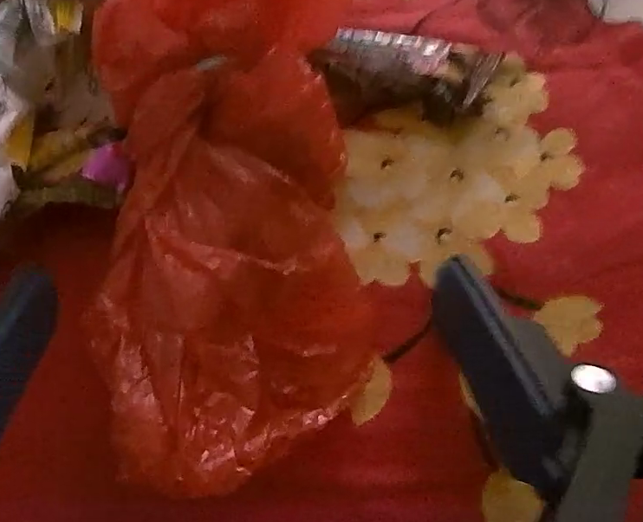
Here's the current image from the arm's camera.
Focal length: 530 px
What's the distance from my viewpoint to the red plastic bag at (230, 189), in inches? approximately 4.4 inches
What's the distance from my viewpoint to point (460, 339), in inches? approximately 4.1 inches
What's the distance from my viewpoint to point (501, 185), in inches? approximately 5.3 inches
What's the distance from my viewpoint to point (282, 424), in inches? approximately 4.1 inches
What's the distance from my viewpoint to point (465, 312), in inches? approximately 4.0 inches
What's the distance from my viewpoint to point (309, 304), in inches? approximately 4.5 inches
